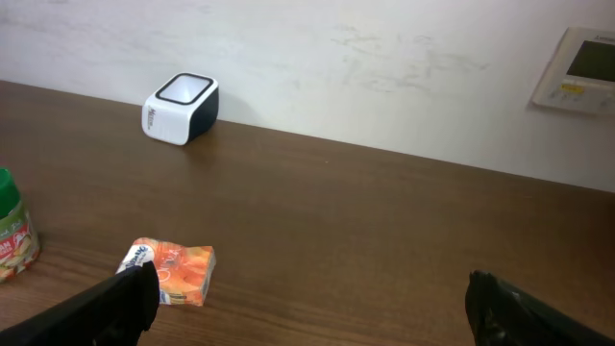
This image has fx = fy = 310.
Would it be wrong to deny that the packet at [184, 264] is to the right of the green jar, from the camera's perspective?
yes
Would rotating the camera to the right push the green jar further from the centre of view?
yes
Suppose the gripper grabbed at its current spot and missed the packet at [184, 264]; from the camera's view, was the miss to the left or right of the packet at [184, 264]?
right
